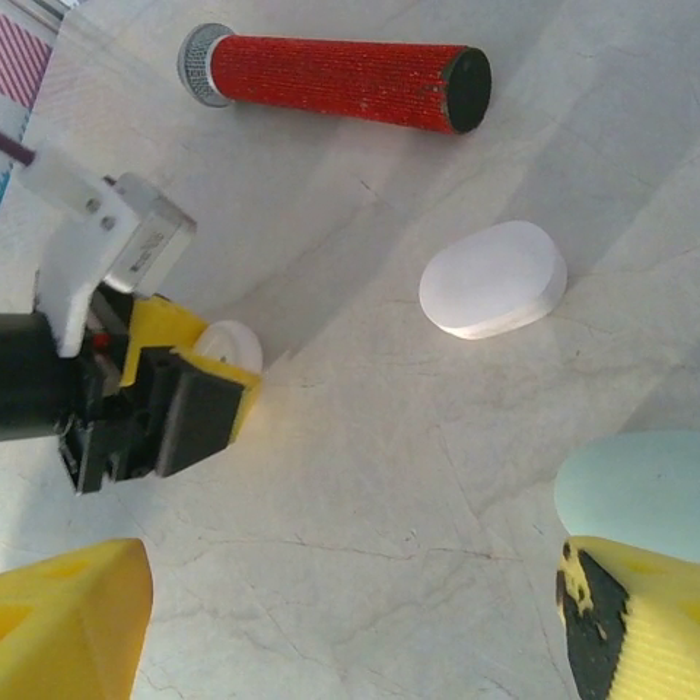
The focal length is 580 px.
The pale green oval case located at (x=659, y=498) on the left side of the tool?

no

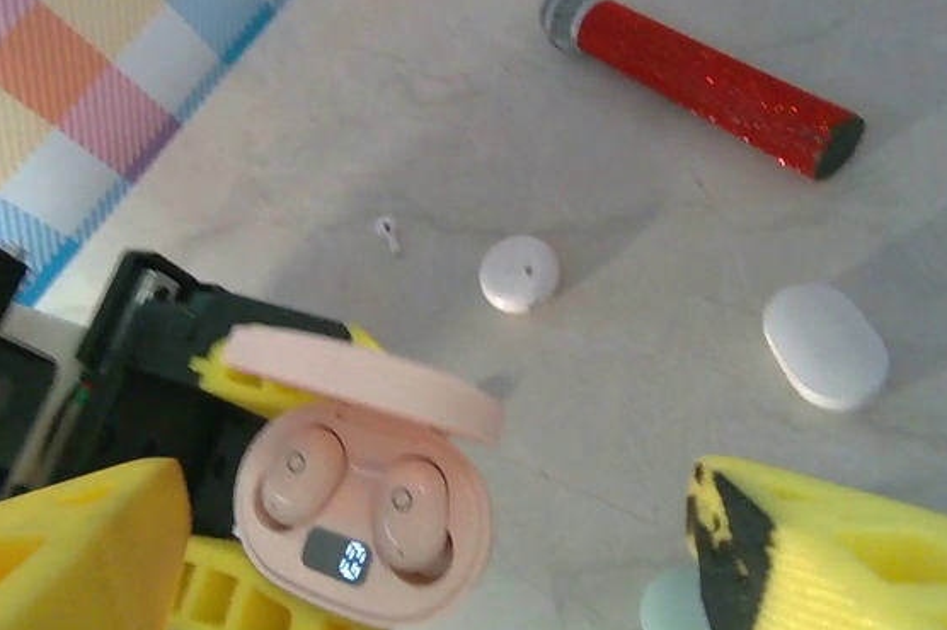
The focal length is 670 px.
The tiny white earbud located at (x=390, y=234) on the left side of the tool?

yes

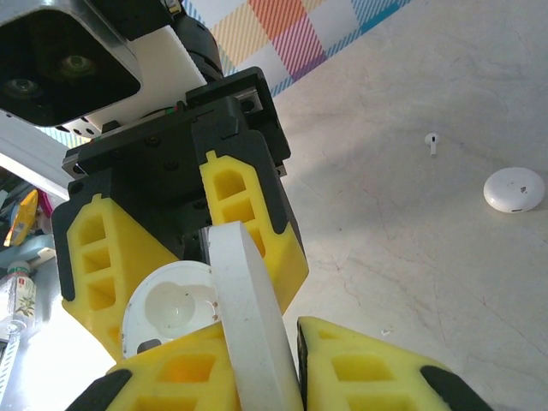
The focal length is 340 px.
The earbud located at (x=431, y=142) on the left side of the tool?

no

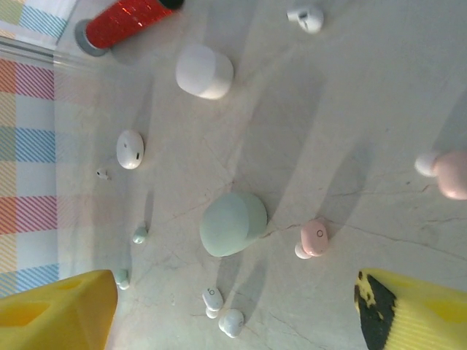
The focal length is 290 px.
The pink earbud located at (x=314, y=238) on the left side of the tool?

no

